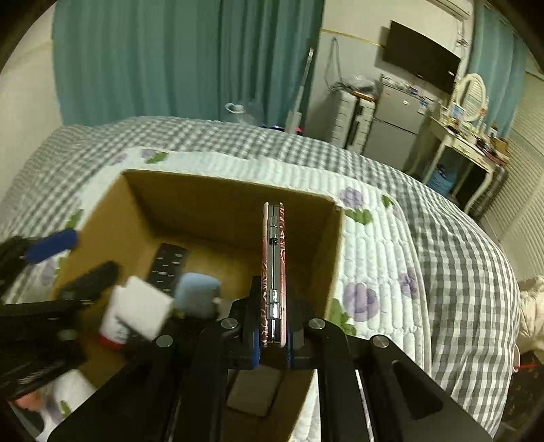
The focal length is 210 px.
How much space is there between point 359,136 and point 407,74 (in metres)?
0.828

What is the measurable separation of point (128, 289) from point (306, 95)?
1965 mm

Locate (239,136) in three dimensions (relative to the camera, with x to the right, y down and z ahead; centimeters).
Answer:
(-6.3, -18.2, 38.4)

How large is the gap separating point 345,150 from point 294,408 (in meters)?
0.439

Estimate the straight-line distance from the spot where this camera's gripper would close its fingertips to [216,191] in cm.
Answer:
9.2

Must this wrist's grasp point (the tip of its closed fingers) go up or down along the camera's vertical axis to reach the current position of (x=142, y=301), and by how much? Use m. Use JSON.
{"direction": "down", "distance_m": 0.031}

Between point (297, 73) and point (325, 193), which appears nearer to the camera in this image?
point (325, 193)

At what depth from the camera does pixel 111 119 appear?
2.549 ft

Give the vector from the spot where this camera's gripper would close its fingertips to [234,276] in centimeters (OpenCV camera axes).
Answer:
(-4.1, 1.6, 9.4)

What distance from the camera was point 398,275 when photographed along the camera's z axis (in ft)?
0.718

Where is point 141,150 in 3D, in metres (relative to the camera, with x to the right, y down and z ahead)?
(-0.254, -0.153, 0.335)

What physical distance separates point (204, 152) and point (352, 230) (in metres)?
0.278

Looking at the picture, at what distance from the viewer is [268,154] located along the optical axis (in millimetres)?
351

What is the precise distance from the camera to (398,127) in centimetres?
124.4

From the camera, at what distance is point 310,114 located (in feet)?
5.627

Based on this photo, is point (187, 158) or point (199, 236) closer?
point (199, 236)

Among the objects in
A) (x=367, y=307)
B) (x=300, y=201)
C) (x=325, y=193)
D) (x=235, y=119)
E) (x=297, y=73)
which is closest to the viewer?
(x=300, y=201)

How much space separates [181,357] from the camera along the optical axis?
6.1 centimetres

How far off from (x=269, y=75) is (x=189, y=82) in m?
0.744

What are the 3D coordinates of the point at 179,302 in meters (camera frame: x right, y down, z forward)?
(-0.090, 0.073, 0.184)

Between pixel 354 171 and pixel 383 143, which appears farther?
pixel 383 143

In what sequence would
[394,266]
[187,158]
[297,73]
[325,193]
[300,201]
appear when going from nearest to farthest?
[300,201], [394,266], [325,193], [187,158], [297,73]

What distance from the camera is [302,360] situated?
0.063 metres

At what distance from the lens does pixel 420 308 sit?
18.1 cm

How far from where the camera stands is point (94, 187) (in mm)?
261

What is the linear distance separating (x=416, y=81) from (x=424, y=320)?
6.528ft

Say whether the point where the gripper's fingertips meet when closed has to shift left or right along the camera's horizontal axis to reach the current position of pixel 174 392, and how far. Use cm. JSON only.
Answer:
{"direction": "left", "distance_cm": 3.3}
